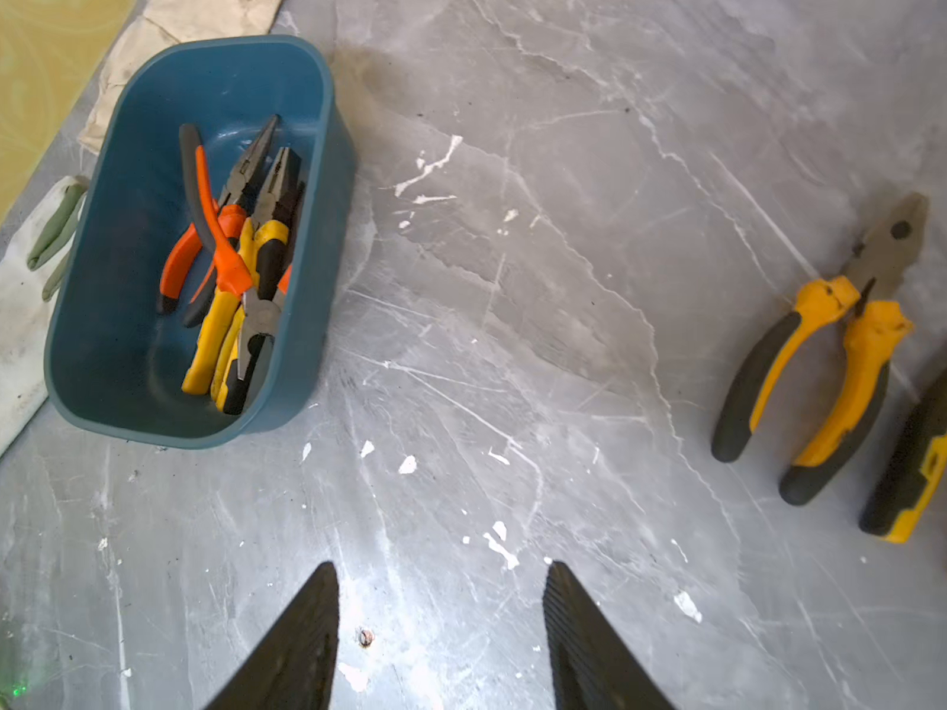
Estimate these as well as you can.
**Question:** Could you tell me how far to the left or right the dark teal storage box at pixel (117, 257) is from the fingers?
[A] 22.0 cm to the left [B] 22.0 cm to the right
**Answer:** A

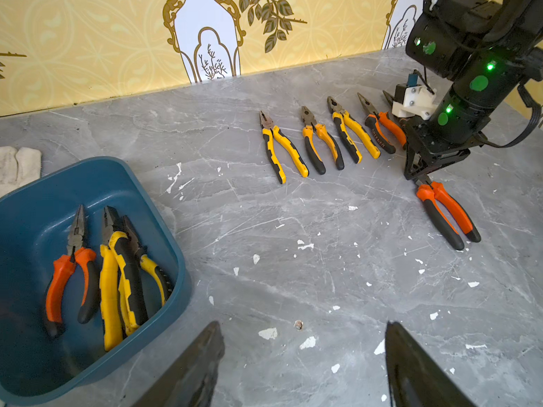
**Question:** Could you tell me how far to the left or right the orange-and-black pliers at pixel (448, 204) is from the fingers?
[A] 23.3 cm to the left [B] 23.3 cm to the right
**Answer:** B

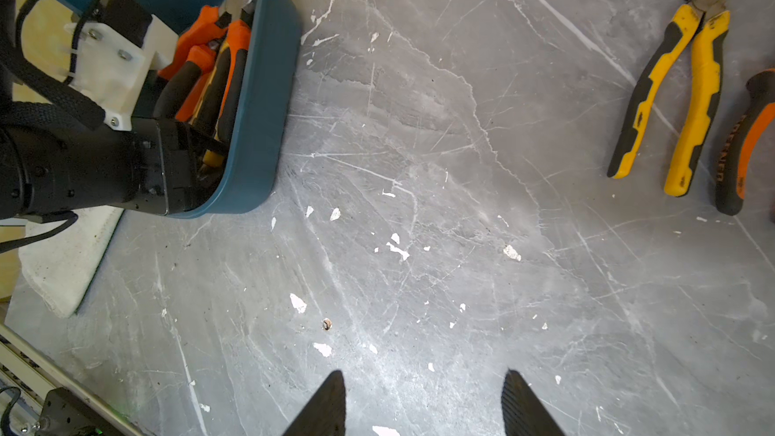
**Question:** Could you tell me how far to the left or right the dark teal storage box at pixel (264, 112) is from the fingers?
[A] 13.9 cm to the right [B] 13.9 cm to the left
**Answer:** B

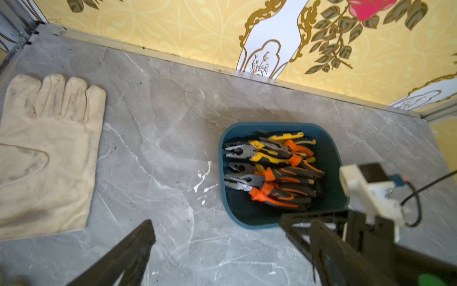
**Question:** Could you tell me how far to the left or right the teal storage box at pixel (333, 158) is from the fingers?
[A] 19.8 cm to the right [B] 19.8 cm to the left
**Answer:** A

